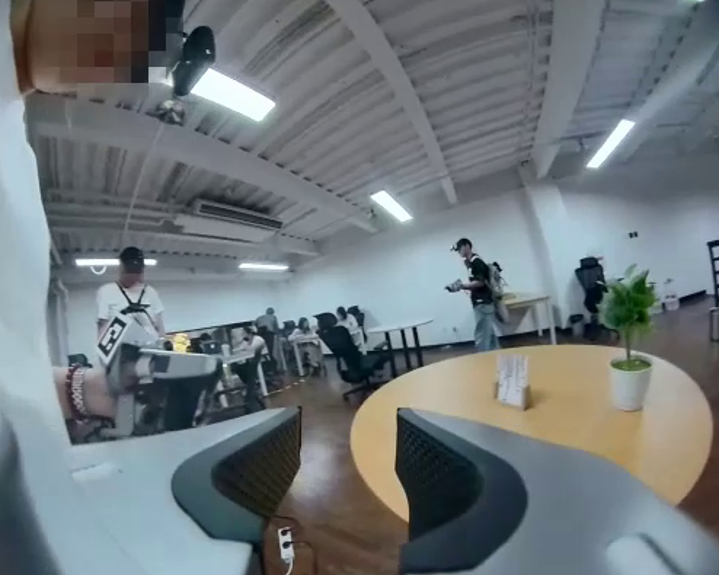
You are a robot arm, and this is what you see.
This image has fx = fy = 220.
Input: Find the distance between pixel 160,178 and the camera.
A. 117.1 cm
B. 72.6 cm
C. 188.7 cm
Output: C
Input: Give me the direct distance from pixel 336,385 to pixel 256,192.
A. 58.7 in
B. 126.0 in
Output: B
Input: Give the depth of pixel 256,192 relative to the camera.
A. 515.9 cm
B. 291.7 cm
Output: B
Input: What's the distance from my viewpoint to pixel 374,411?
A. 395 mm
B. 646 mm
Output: B
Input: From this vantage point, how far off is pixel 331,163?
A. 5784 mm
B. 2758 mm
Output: B
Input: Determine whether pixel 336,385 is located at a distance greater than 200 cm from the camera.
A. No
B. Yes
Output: B
